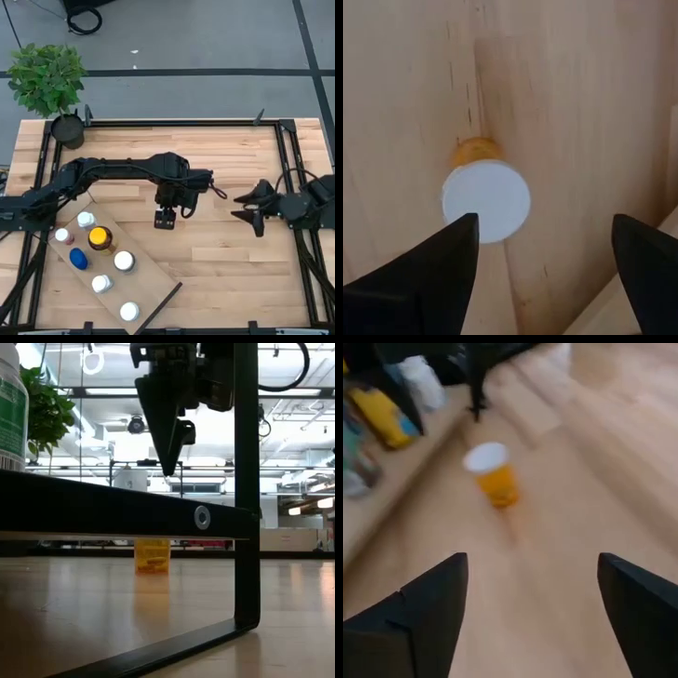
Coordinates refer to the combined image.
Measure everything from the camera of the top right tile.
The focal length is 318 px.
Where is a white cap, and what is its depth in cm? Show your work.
Location: (485, 197)
Endpoints: (447, 177), (525, 221)
Apparent size = √((525 − 447)² + (221 − 177)²) = 90 px
Actual size ≈ 4.6 cm
Distance from the camera = focal length × actual size / apparent size = 318 × 4.6 / 90 = 16.3 cm
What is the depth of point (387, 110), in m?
0.196
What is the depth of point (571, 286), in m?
0.277
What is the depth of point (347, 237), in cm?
22.0
